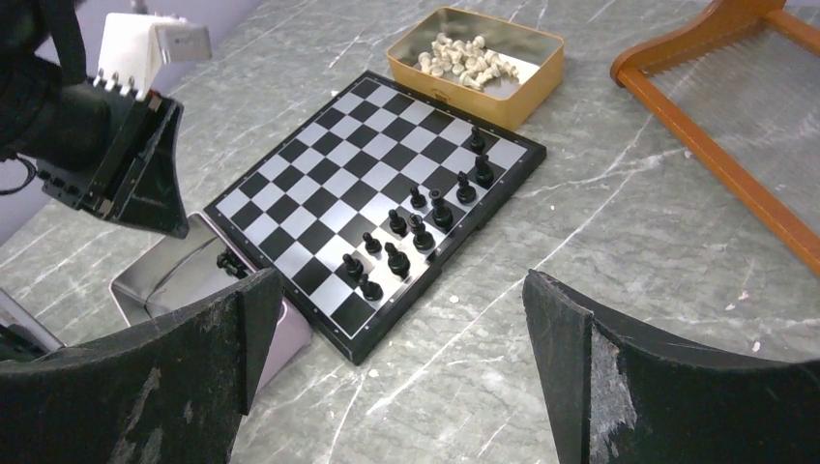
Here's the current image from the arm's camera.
Q: distance camera the chequered board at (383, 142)
[A] 485 mm
[B] 1027 mm
[C] 706 mm
[D] 334 mm
A: [A]
Q: Fingertips to the small black pawn at (396, 256), what's the distance?
[A] 75 mm
[B] 418 mm
[C] 133 mm
[D] 236 mm
A: [D]
Q: How far left or right of the fingertips is the chequered board?
[A] 35 mm to the right
[B] 35 mm to the left
A: [B]
